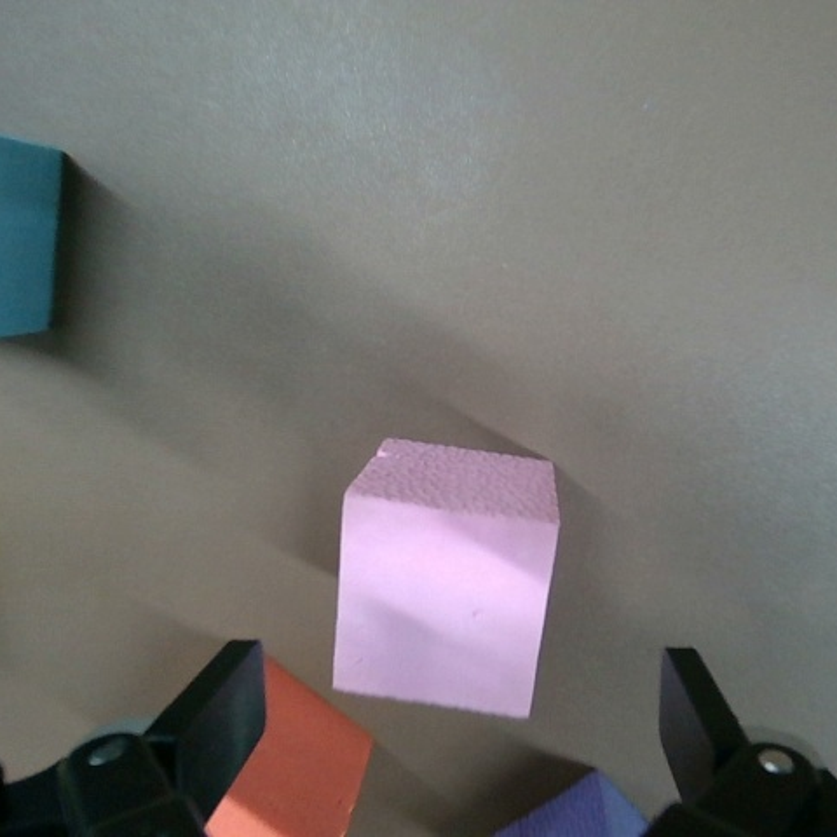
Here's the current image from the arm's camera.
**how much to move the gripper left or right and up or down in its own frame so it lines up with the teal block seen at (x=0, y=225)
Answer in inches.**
5.5 left and 4.7 up

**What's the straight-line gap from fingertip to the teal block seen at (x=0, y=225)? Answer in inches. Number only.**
7.5

